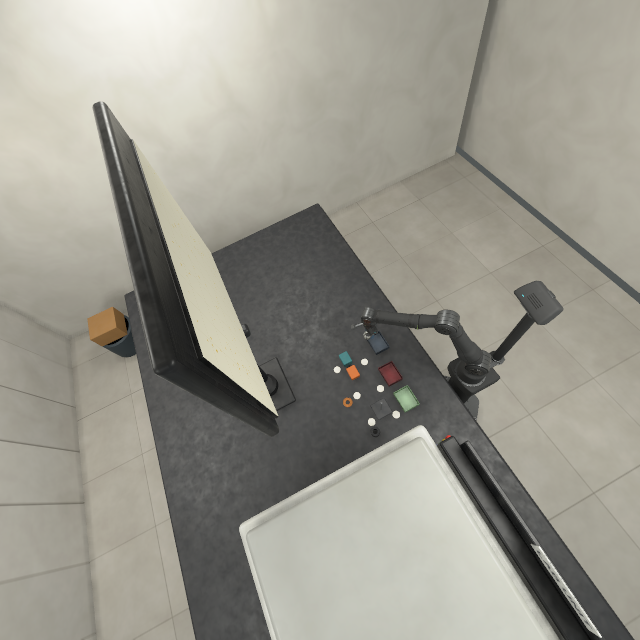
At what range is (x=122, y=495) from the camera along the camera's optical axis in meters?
2.773

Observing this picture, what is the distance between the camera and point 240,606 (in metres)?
1.674

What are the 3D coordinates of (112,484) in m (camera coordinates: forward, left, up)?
(2.828, 1.763, -1.397)

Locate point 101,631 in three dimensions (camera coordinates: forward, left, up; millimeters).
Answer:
(2361, 1550, -2210)

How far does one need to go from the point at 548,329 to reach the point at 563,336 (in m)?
0.121

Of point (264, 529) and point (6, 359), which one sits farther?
point (6, 359)

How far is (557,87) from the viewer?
2.726m

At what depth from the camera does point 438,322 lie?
60.68 inches

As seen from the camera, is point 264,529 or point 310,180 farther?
point 310,180

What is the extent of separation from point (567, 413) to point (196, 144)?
3.566 meters

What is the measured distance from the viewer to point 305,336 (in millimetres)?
2322

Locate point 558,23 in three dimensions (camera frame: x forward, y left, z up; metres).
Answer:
(2.509, -1.797, 2.234)

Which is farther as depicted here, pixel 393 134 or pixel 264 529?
pixel 393 134

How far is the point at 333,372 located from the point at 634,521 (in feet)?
7.271

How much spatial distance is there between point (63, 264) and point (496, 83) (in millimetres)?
4360

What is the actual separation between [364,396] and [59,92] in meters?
2.661

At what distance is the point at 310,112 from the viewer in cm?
284.6

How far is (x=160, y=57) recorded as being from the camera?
7.010ft

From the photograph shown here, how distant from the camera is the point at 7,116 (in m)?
2.036

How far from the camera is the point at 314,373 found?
2.186 meters

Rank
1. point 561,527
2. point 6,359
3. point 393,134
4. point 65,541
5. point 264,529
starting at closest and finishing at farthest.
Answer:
point 264,529 < point 561,527 < point 65,541 < point 6,359 < point 393,134

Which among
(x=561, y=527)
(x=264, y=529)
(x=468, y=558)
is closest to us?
(x=468, y=558)

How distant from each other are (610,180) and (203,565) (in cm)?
394.6
